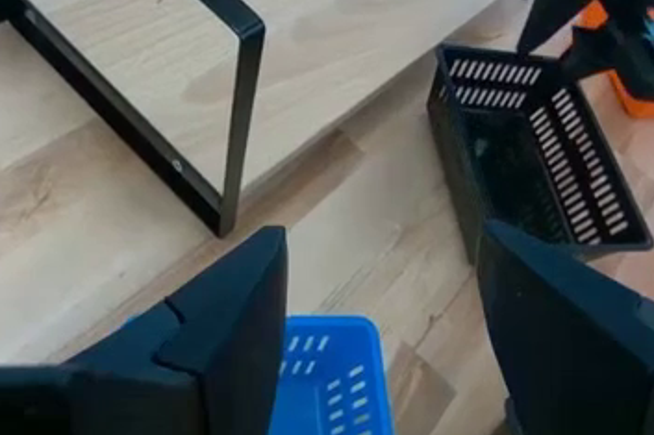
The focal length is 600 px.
alignment move for the blue basket at (321,374)?
[A] 1.3 cm to the left / 15.7 cm up [B] 1.3 cm to the left / 15.7 cm down
-> [B] 1.3 cm to the left / 15.7 cm down
Tell me the along-axis distance from the gripper's tips to the black basket at (545,154).
[A] 32.9 cm [B] 291.3 cm [C] 140.8 cm [D] 68.0 cm
-> [A] 32.9 cm
Could you tell me how far to the left or right the black basket at (545,154) is from the fingers?
[A] 15.5 cm to the right [B] 15.5 cm to the left
-> [A] 15.5 cm to the right
Looking at this photo, what's the depth of the blue basket at (321,374)?
[A] 15.4 cm [B] 30.4 cm [C] 7.8 cm [D] 59.8 cm
-> [B] 30.4 cm
